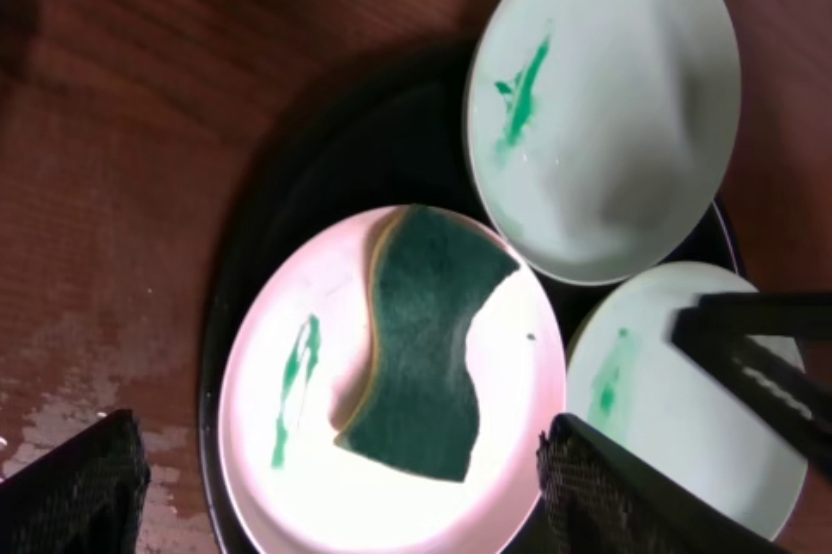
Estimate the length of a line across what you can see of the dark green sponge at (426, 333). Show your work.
Real span ≈ 11.3 cm
Edges: (394, 467), (455, 218)
Apparent span = √((455 - 394)² + (467 - 218)²) = 256 px
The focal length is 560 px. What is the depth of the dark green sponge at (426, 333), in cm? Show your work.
Distance = focal length × real span / apparent span = 560 × 11.3 / 256 = 24.7 cm
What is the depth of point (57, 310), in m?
0.223
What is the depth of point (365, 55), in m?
0.284
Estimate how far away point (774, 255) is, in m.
0.415
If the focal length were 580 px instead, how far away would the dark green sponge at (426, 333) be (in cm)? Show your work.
Distance = focal length × real span / apparent span = 580 × 11.3 / 256 = 25.6 cm
